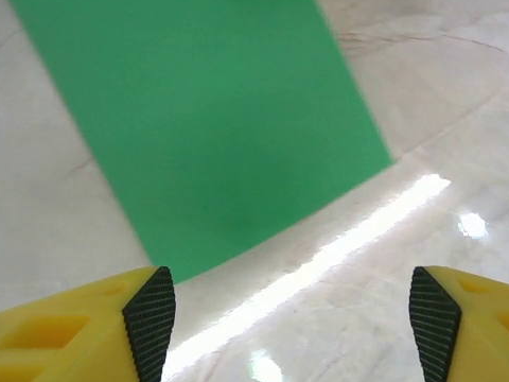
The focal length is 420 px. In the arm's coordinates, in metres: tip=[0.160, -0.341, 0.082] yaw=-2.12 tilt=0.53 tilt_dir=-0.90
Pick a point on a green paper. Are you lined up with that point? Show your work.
Green paper: pixel (205, 84)
Spot straight below the gripper: (256, 233)
Error right in the image ≈ -0.018 m
Error up in the image ≈ 0.053 m
Image right, in the arm's axes = (cos(yaw), sin(yaw)) = (cos(-2.12), sin(-2.12)) = (-0.522, -0.853)
Image up, in the arm's axes = (-sin(yaw), cos(yaw)) = (0.853, -0.522)
Move = error right · image right + error up · image up = -0.018 · (-0.522, -0.853) + 0.053 · (0.853, -0.522) = (0.055, -0.012) m
New position = tip + move = (0.160, -0.341) + (0.055, -0.012) = (0.215, -0.353) m
Length of the move = √(0.055² + (-0.012)²) = 0.056 m
Lined up (within 0.02 m)? 0.056 ≥ 0.02, so no
